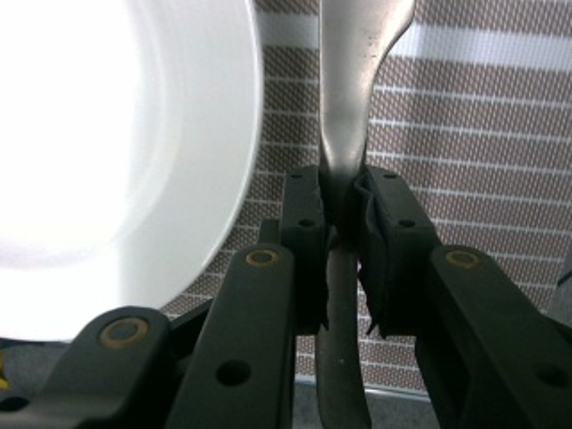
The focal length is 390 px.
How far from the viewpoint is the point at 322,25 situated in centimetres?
8.5

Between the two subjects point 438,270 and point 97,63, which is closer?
point 438,270

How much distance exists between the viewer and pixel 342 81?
0.294 ft

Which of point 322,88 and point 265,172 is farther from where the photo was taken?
point 265,172

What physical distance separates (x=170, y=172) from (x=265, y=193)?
41 mm

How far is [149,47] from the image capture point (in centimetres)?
15.6

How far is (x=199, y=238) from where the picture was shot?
6.26 inches

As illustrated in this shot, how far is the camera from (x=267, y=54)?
15.5 cm

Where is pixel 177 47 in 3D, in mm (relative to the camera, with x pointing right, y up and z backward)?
(-40, 63, -148)

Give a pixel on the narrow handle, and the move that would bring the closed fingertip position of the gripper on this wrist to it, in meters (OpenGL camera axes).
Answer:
[342,134], offset (-0.004, 0.022, 0.016)

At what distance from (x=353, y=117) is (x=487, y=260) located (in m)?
0.045

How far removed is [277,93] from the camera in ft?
0.524

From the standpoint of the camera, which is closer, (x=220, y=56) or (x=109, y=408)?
(x=109, y=408)

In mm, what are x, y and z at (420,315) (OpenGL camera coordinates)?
(29, -22, -81)

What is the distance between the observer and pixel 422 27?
5.64 inches

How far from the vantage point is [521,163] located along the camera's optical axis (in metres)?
0.154

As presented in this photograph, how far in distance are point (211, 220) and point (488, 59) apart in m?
0.124

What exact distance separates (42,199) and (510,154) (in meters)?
0.208
